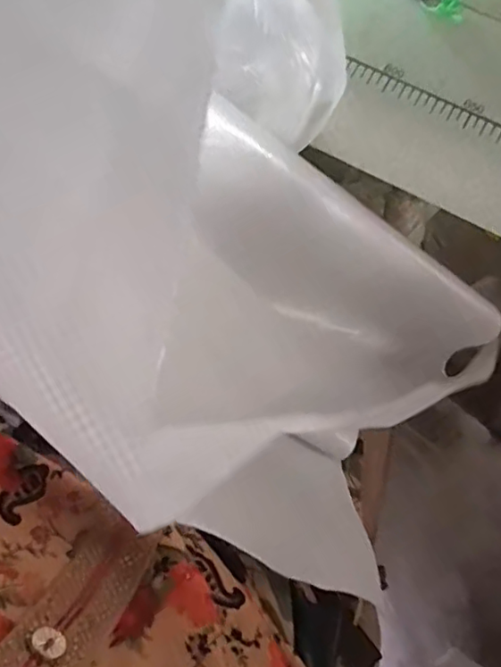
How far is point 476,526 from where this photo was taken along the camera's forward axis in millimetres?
778

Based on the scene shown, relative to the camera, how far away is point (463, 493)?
0.805m

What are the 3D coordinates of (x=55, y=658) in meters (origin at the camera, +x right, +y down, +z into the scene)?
(-0.066, 0.111, 0.204)

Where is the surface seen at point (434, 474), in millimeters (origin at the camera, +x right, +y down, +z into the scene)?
(266, 201, 822)

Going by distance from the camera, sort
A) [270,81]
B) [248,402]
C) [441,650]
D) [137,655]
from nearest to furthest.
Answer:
[137,655] → [270,81] → [248,402] → [441,650]

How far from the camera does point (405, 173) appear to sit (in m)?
0.325

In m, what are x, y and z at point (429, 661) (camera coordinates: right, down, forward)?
(0.207, 0.377, 0.669)

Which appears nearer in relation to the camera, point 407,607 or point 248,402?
point 248,402

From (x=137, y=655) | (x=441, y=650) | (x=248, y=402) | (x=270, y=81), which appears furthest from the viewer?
(x=441, y=650)

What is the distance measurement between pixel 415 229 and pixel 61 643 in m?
0.402

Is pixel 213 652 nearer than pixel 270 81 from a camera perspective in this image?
Yes

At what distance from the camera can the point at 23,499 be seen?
0.845 ft

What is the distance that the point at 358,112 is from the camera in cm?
31.6

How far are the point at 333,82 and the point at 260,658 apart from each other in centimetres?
28.4

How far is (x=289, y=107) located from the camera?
0.311 meters

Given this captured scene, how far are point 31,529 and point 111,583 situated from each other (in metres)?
0.041

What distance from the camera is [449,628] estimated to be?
74.6 centimetres

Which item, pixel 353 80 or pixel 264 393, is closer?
pixel 353 80

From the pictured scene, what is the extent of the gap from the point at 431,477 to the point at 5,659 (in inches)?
28.29

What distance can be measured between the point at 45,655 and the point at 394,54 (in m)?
0.333

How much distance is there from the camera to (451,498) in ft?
2.631

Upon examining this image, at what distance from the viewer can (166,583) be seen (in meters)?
0.240

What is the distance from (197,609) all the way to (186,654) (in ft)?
0.054
